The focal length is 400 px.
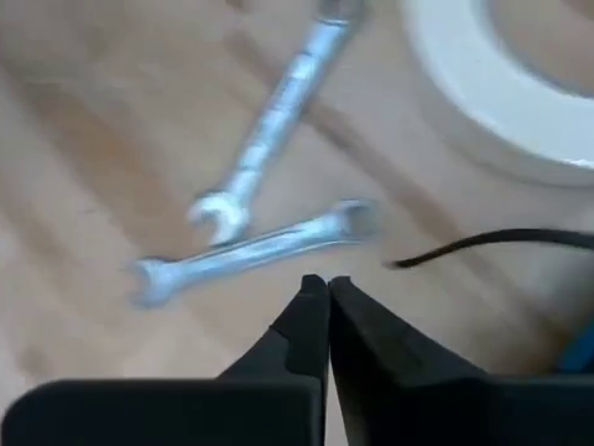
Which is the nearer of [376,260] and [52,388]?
[52,388]

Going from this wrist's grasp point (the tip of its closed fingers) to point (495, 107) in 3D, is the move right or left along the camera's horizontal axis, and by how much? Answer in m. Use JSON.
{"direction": "right", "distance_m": 0.045}

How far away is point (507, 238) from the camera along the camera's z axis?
0.140 metres

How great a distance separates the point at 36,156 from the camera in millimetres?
190

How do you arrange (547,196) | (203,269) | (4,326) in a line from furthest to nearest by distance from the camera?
(4,326) → (203,269) → (547,196)

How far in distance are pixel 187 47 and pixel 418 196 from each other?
11.5cm

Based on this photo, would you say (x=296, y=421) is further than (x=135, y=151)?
No

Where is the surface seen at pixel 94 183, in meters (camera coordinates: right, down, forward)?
(-0.093, -0.018, 0.182)

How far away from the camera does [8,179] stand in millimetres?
195

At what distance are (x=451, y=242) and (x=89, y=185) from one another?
0.518 feet

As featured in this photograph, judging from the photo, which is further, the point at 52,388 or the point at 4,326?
the point at 4,326

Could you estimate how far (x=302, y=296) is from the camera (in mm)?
89

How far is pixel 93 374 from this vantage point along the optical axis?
181 millimetres

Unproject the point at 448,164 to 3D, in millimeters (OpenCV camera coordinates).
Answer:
(55, -21, 145)

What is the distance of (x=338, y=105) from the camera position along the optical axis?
15.5 centimetres

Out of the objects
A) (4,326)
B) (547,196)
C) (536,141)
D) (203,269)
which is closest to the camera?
(536,141)

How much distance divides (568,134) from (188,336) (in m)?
0.152

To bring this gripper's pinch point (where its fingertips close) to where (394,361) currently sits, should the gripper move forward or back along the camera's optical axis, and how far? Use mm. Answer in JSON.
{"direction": "back", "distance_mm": 47}

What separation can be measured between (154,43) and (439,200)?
138mm

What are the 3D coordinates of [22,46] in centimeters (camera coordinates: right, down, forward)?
(-13.5, -8.7, 19.3)

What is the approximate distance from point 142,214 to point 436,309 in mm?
127

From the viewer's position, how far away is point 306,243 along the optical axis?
0.156m

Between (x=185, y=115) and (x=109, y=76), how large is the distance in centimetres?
4.4

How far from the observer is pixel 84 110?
18.4 centimetres

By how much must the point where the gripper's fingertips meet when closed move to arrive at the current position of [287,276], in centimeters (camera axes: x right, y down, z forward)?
(-1.2, 0.2, 5.0)

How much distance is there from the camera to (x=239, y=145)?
0.165 meters

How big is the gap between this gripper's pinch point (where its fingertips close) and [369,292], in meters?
0.047
